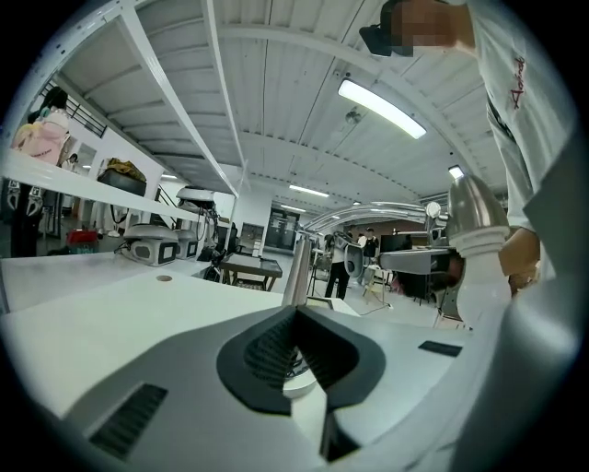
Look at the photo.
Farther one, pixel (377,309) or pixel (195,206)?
pixel (377,309)

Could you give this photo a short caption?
Fisheye gripper view of a busy workshop

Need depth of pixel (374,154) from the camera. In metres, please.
2.23

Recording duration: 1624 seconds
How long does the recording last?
1624 seconds

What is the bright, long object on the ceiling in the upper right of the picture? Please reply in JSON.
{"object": "ceiling light"}

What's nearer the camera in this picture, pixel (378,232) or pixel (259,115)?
pixel (259,115)

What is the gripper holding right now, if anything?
Nothing that I can clearly see

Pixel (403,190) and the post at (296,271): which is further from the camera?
pixel (403,190)

